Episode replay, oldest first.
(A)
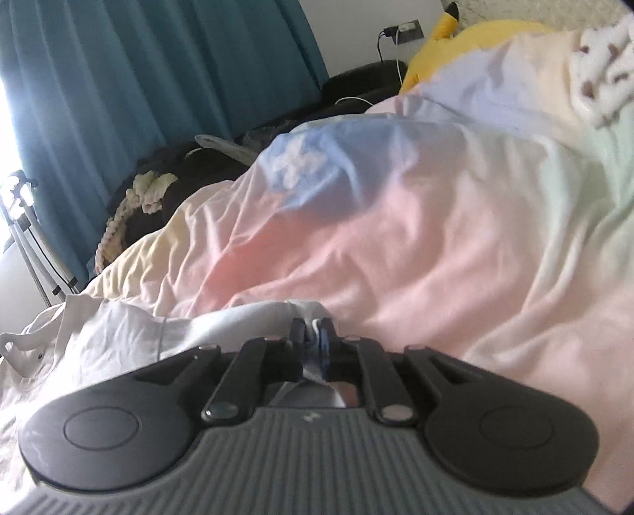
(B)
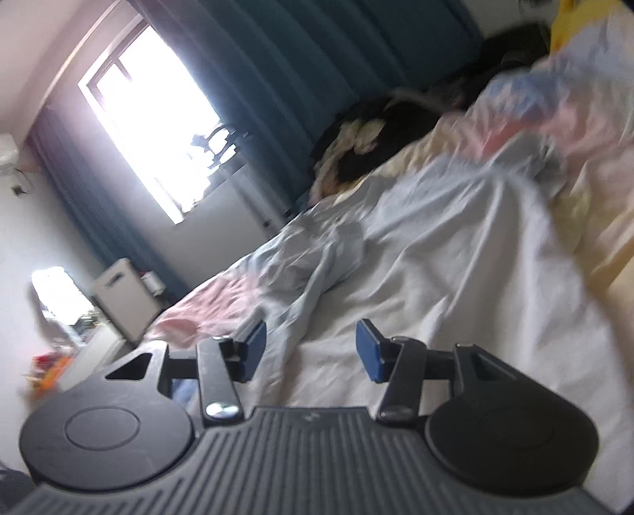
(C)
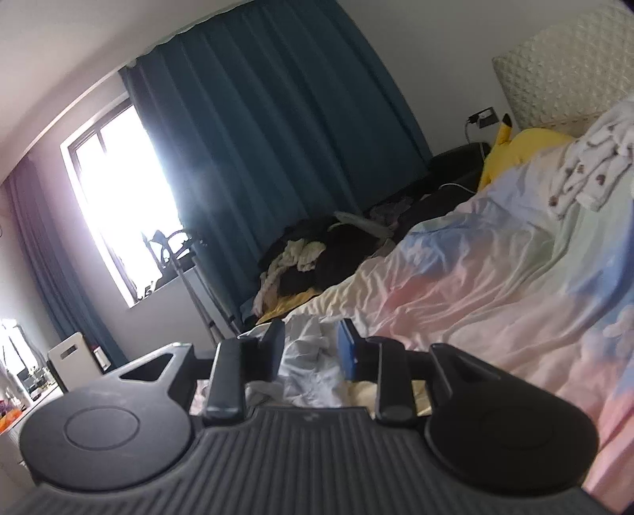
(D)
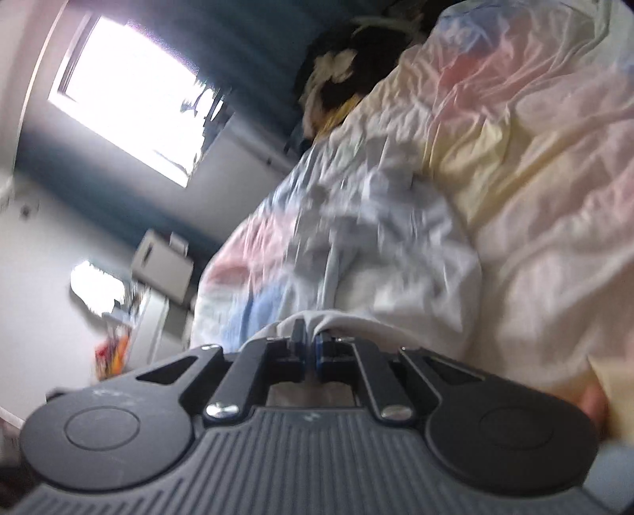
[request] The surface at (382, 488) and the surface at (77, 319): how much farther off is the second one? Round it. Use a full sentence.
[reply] The extra depth of the surface at (77, 319) over the surface at (382, 488) is 1.39 m.
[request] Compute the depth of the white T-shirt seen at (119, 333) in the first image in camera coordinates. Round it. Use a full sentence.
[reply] The camera is separated from the white T-shirt seen at (119, 333) in the first image by 0.18 m.
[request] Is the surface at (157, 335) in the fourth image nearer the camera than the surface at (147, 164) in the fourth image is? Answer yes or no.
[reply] yes
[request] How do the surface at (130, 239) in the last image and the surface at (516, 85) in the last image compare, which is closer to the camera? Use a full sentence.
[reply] Comparing how far the surface at (130, 239) in the last image and the surface at (516, 85) in the last image are from the camera, the nearer is the surface at (516, 85) in the last image.
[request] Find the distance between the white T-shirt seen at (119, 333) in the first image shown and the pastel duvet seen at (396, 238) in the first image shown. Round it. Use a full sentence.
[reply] The segment joining the white T-shirt seen at (119, 333) in the first image shown and the pastel duvet seen at (396, 238) in the first image shown has a length of 0.21 m.
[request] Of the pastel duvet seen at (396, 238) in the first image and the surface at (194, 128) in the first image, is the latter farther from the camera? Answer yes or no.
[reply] yes
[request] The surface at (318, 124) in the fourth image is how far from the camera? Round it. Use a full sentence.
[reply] From where the picture was taken, the surface at (318, 124) in the fourth image is about 1.37 m away.
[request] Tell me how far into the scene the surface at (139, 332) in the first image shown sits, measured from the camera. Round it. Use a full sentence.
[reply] The distance between the camera and the surface at (139, 332) in the first image shown comes out to 0.17 m.
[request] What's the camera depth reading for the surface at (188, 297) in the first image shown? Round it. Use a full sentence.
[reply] Along the camera's viewing axis, the surface at (188, 297) in the first image shown is 0.24 m out.
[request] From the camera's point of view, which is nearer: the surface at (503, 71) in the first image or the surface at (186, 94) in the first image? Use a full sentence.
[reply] Between the surface at (503, 71) in the first image and the surface at (186, 94) in the first image, the lens is nearest to the surface at (503, 71) in the first image.
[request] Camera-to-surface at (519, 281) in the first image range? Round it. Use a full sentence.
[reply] From where the picture was taken, the surface at (519, 281) in the first image is about 0.13 m away.
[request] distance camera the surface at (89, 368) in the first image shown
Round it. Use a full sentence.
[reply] Relative to the camera, the surface at (89, 368) in the first image shown sits at a depth of 0.16 m.
